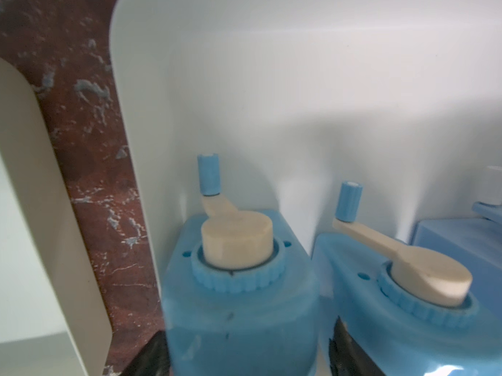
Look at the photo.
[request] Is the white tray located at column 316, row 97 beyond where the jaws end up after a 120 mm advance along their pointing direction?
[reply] nope
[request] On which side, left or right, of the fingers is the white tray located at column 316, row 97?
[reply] It's right for the white tray located at column 316, row 97.
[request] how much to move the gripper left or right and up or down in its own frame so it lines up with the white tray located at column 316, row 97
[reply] The in-plane displacement from the gripper axis to the white tray located at column 316, row 97 amounts to 3.6 cm right and 7.5 cm up.
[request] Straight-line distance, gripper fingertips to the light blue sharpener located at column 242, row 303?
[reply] Around 3.1 cm to the light blue sharpener located at column 242, row 303.
